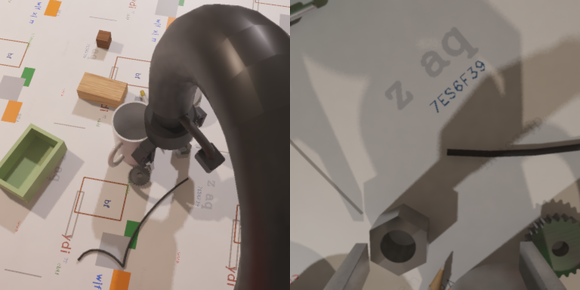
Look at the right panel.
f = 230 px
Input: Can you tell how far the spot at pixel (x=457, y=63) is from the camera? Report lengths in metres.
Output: 0.128 metres.
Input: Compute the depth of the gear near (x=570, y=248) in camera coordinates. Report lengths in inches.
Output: 5.3 inches.
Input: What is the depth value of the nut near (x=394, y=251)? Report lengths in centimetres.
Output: 14.0 centimetres.
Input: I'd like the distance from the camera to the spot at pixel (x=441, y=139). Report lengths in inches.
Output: 5.3 inches.
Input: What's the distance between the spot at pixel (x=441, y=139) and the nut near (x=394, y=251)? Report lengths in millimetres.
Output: 74 millimetres.
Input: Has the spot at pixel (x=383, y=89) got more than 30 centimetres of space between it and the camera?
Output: Nope.
